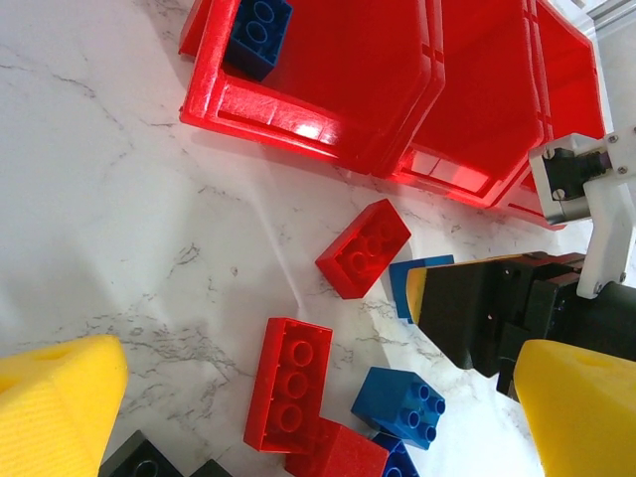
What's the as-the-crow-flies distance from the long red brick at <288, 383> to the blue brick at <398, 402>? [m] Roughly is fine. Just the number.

0.07

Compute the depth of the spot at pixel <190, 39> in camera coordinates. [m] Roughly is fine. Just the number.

0.20

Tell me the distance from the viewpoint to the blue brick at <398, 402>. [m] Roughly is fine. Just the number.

0.22

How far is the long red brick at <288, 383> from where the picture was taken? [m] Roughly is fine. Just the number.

0.20

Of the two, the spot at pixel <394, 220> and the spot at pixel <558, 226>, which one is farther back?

spot at pixel <558, 226>

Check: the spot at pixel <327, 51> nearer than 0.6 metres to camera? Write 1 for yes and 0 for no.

1

